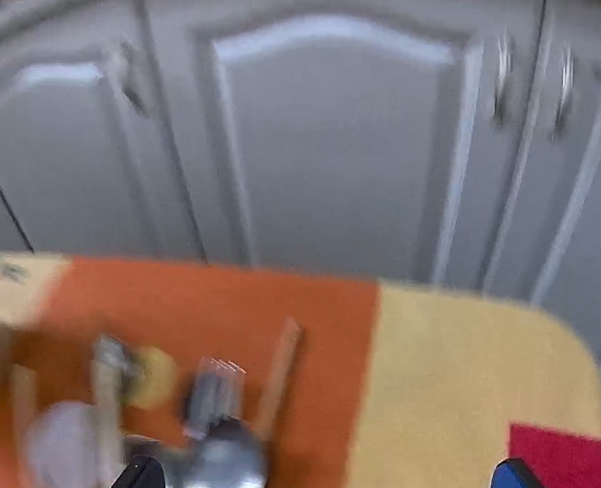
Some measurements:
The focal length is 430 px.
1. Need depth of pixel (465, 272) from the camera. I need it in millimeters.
596
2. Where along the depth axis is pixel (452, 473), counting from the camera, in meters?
0.181
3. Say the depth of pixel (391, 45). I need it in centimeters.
42.5
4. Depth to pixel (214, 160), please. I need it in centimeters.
58.5
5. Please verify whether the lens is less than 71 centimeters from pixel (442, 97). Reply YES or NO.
YES.
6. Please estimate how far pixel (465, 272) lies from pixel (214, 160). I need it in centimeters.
39.3
